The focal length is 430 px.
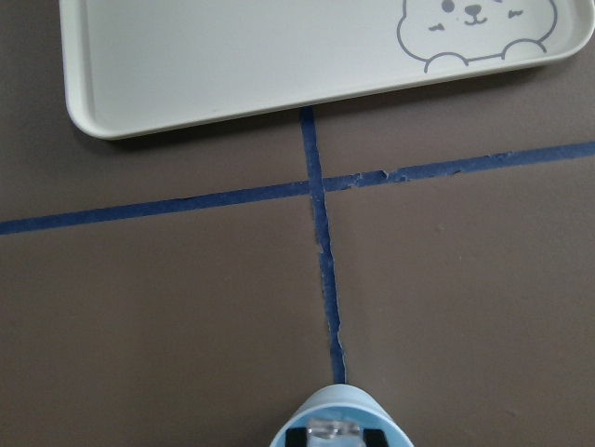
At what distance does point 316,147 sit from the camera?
0.311 m

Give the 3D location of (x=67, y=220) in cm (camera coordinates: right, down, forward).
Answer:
(-17.3, -0.1, 32.2)

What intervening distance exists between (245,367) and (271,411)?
3.4cm

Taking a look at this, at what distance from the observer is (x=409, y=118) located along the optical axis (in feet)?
1.007

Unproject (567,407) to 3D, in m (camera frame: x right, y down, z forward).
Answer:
(0.172, 0.118, 0.273)

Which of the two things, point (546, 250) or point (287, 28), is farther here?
point (287, 28)

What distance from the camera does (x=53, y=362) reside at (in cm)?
30.9

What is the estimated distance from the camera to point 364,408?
0.207m

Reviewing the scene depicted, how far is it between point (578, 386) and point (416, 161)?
0.179 meters

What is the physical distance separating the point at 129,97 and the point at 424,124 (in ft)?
0.724

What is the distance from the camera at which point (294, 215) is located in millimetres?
306

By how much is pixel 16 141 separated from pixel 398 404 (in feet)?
1.126

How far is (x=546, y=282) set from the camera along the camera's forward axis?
285 mm

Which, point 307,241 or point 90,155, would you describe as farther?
point 90,155

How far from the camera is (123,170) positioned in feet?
1.057

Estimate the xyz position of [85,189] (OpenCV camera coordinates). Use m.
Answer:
(-0.161, -0.024, 0.323)

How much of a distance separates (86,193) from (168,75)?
108mm

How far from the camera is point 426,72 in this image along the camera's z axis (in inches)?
12.15

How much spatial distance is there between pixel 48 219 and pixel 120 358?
0.388ft

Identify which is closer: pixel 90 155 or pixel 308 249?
pixel 308 249

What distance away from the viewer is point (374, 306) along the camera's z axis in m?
0.293
